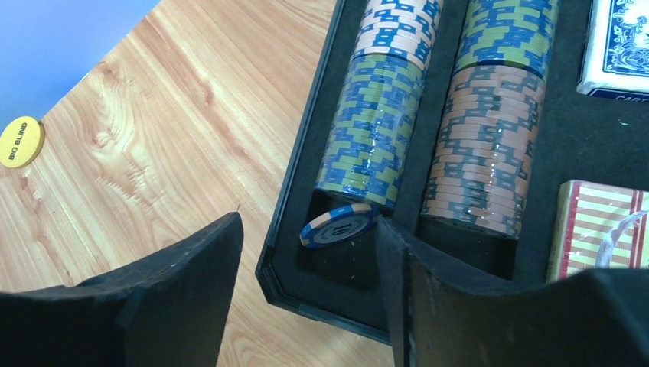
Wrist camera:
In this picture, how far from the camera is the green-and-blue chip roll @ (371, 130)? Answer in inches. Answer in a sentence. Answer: The camera sees the green-and-blue chip roll @ (371, 130) at a depth of 5.6 inches.
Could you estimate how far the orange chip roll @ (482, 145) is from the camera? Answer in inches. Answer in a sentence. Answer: Relative to the camera, the orange chip roll @ (482, 145) sits at a depth of 5.1 inches.
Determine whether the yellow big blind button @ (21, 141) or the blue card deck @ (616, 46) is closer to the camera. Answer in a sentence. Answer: Comparing the yellow big blind button @ (21, 141) with the blue card deck @ (616, 46), the nearer to the camera is the blue card deck.
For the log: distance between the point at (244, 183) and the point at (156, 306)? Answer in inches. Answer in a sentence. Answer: The Euclidean distance from the point at (244, 183) to the point at (156, 306) measures 6.2 inches.
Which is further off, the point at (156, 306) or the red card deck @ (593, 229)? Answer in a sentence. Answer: Of the point at (156, 306) and the red card deck @ (593, 229), the camera is farther from the red card deck @ (593, 229).
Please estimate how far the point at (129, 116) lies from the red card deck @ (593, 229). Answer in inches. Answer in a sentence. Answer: Measured point to point, the point at (129, 116) and the red card deck @ (593, 229) are 12.1 inches apart.
